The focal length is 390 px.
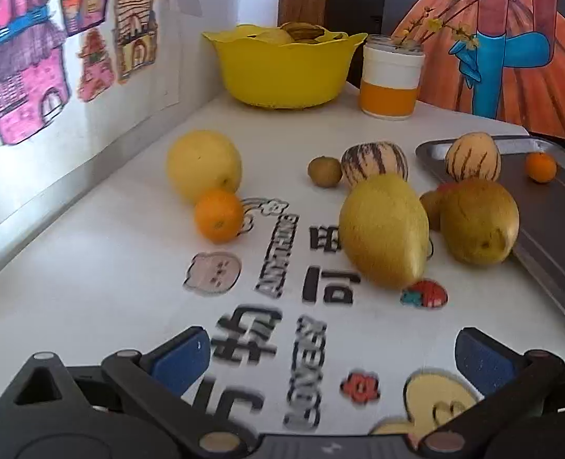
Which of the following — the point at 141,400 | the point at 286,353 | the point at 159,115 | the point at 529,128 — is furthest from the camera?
the point at 529,128

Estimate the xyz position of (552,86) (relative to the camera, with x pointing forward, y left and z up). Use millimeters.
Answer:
(699, -626, 348)

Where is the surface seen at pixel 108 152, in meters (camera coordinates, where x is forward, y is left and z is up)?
(0.309, 0.154, 0.067)

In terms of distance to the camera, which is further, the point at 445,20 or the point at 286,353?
the point at 445,20

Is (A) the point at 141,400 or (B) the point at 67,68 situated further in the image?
(B) the point at 67,68

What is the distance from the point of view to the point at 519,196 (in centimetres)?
30.8

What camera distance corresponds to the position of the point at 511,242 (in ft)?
0.679

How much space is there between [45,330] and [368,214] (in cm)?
18.6

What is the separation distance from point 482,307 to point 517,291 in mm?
35

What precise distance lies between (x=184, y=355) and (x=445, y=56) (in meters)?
0.829

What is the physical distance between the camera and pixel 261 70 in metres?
0.423

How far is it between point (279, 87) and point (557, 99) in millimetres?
725

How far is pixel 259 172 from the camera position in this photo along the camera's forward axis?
332 millimetres

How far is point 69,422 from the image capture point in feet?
0.190

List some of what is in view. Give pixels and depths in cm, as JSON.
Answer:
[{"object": "mango", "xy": [384, 237], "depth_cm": 19.9}, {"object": "worktop", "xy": [122, 272], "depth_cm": 21.8}]

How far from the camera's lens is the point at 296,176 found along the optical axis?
0.330m

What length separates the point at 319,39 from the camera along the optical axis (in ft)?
1.663

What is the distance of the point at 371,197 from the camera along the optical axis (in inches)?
8.21
